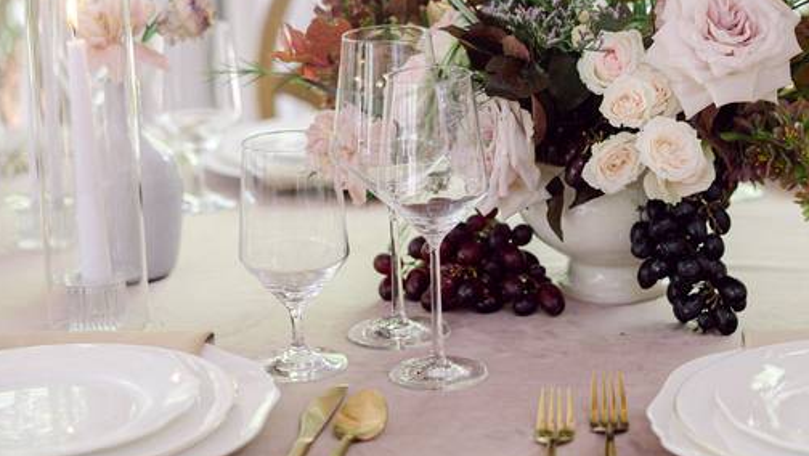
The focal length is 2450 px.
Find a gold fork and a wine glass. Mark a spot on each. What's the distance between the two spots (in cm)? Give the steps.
Gold fork: at (609, 426), depth: about 151.5 cm
Wine glass: at (361, 156), depth: about 156.5 cm
Difference in the image plane: about 23.0 cm
Depth difference = 156.5 - 151.5 = 5.0 cm
Total distance = sqrt(difference in the image plane^2 + depth difference^2) = sqrt(23.0^2 + 5.0^2) = 23.5 cm
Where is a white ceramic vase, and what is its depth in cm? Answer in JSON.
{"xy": [597, 248], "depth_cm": 174.3}
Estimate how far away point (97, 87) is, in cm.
171.8
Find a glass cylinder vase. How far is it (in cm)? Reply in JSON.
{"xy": [84, 79], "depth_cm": 171.4}
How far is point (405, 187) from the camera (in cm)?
157.5
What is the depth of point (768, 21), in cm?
162.7
